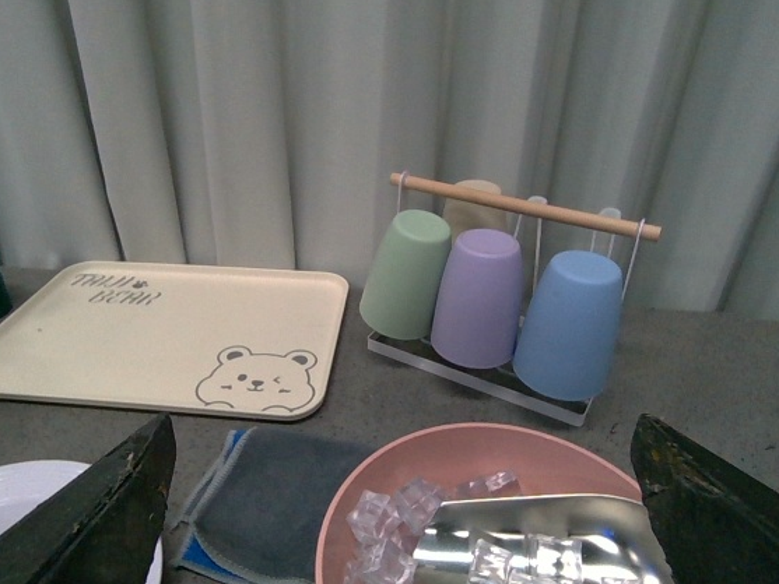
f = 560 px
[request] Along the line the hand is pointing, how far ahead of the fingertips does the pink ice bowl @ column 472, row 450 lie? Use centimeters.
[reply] 18.9 centimeters
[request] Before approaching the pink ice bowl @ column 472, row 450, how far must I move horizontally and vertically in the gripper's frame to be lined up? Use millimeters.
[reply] right by 73 millimeters, down by 194 millimeters
